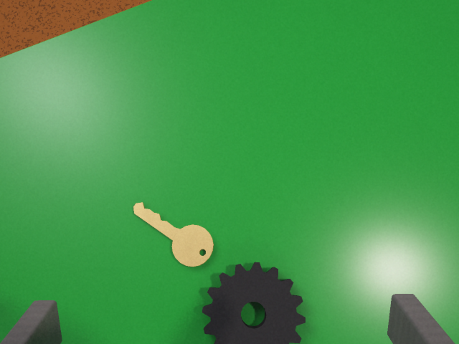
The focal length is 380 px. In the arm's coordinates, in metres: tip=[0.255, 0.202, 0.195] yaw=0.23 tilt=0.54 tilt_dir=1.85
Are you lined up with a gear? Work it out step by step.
Gear: at (261, 292)
Going straight down, the gripper lands at: (230, 299)
Gap right in the image ≈ 0.017 m
Gap up in the image ≈ 0.003 m
Image right, in the arm's axes = (cos(yaw), sin(yaw)) = (cos(0.23), sin(0.23)) = (0.974, 0.228)
Image up, in the arm's axes = (-sin(yaw), cos(yaw)) = (-0.228, 0.974)
Move = gap right · image right + gap up · image up = 0.017 · (0.974, 0.228) + 0.003 · (-0.228, 0.974) = (0.016, 0.007) m
Goal = tip + move = (0.255, 0.202) + (0.016, 0.007) = (0.271, 0.209) m
Distance to move = √(0.016² + 0.007²) = 0.017 m
Lined up (within 0.02 m)? 0.017 < 0.02, so yes
